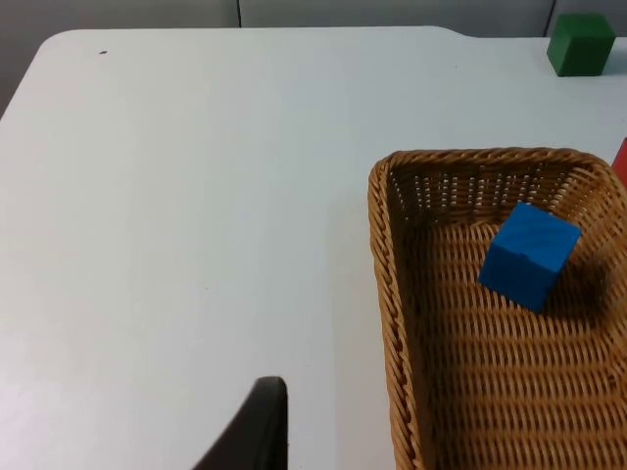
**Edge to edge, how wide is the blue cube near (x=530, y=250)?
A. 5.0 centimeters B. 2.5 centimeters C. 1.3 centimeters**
A

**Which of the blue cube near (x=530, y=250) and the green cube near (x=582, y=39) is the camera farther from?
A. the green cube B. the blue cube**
A

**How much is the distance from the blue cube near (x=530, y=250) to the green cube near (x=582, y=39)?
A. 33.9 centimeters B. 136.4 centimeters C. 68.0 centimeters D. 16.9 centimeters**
A

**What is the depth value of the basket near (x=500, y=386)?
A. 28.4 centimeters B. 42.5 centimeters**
B

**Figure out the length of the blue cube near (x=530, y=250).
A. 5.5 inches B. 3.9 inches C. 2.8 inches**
C

